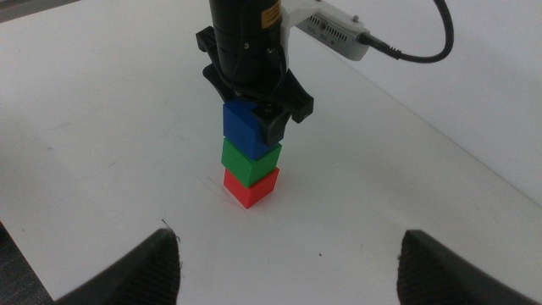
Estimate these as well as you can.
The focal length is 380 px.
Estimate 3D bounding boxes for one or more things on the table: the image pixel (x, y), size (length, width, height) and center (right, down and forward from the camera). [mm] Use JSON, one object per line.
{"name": "red cube", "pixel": [248, 196], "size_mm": [67, 36, 46], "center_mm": [-28, 48, 501]}

